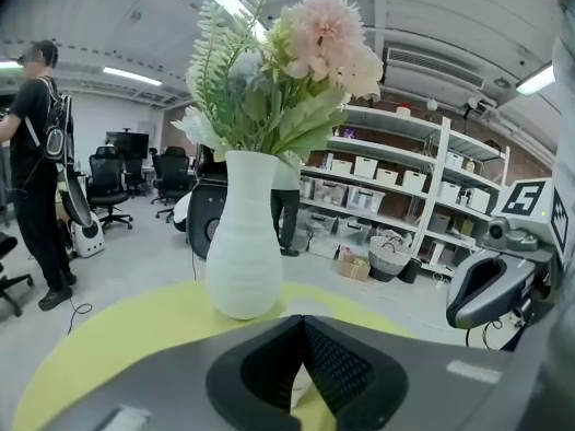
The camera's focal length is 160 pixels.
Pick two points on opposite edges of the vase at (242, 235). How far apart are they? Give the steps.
True size ≈ 7.0 cm
Edges: (214, 235), (276, 235)
Size in pixels = 276 - 214 = 62 px
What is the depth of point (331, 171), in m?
1.897
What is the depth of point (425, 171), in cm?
190.3
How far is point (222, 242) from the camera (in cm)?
16.9
